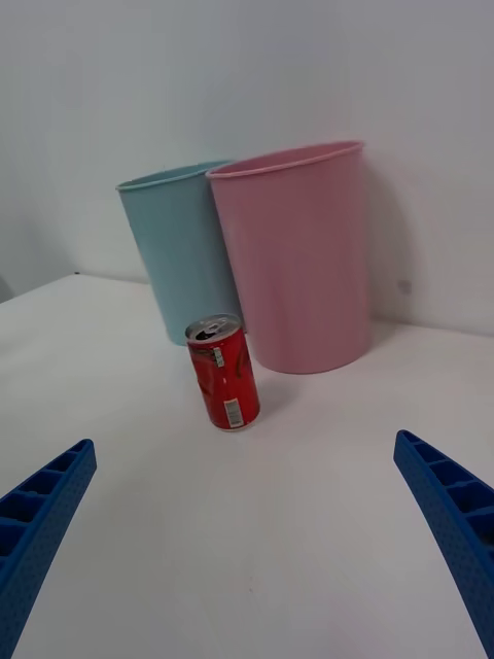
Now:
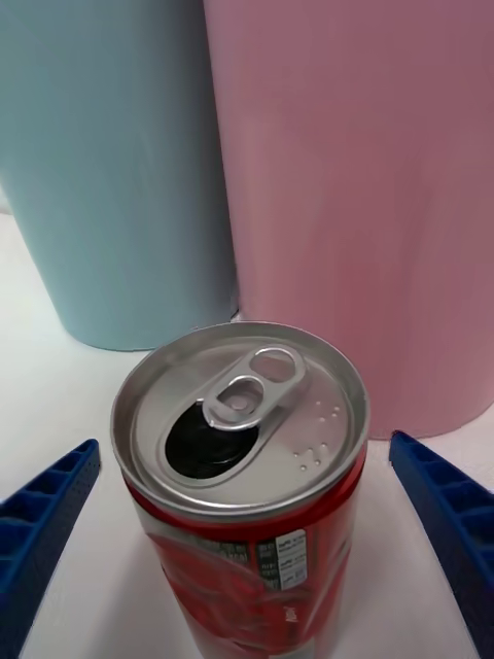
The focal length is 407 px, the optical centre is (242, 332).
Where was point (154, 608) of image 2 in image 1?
[198, 418]
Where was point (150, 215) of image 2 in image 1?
[206, 283]
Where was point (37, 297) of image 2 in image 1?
[154, 324]
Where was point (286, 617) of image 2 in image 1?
[224, 383]
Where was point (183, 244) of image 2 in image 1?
[221, 294]
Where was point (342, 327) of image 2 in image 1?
[271, 323]
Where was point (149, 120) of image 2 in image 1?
[204, 247]
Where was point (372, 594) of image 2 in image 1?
[273, 414]
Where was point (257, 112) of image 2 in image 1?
[234, 250]
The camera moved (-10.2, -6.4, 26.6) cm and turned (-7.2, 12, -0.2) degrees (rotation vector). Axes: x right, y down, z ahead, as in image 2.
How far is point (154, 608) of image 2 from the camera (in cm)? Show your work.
In image 1: (198, 418)
Lens distortion: small
With the camera's turn undone = (198, 418) rotated by (7.2, -12, 0.2) degrees = (110, 368)
Disparity in y = 368 - 608 = -240 px
Pixels from centre = 368 - 332 = 36 px
Depth = (focal length · move down - pixels from centre · move ahead) / disparity = (407 · (-6.4) - 36 · 26.6) / (-240) = (-2604.8 - 957.6) / (-240) = -3562.4 / (-240) = 14.8 cm
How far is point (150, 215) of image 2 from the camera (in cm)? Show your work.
In image 1: (206, 283)
Lens distortion: small
With the camera's turn undone = (206, 283) rotated by (7.2, -12, 0.2) degrees = (115, 226)
Disparity in x = 115 - 150 = -35 px
Pixels from centre = 115 - 242 = -127 px
Depth = (focal length · move right - pixels from centre · move ahead) / disparity = (407 · (-10.2) - (-127) · 26.6) / (-35) = (-4151.4 - (-3378.2)) / (-35) = -773.2 / (-35) = 22.1 cm
